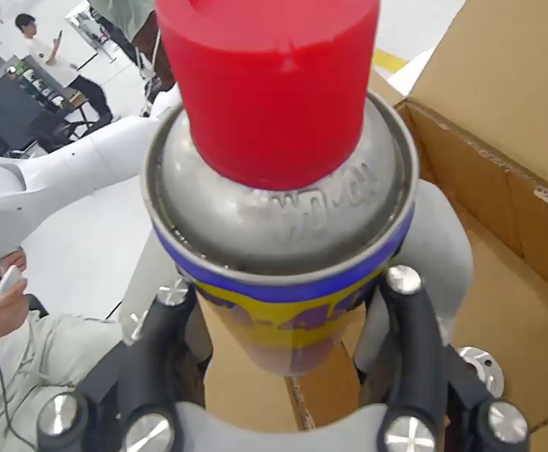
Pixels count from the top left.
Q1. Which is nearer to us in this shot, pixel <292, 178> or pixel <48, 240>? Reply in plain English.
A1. Comparing pixel <292, 178> with pixel <48, 240>, the nearer to the camera is pixel <292, 178>.

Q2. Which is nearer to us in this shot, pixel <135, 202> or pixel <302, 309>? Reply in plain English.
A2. Comparing pixel <135, 202> with pixel <302, 309>, the nearer to the camera is pixel <302, 309>.

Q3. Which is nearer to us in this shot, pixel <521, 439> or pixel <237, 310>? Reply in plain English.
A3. Comparing pixel <521, 439> with pixel <237, 310>, the nearer to the camera is pixel <521, 439>.

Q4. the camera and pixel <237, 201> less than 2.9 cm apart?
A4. No.

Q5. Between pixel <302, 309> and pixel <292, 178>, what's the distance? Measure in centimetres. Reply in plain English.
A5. Going straight from pixel <302, 309> to pixel <292, 178> covers 3.6 cm.

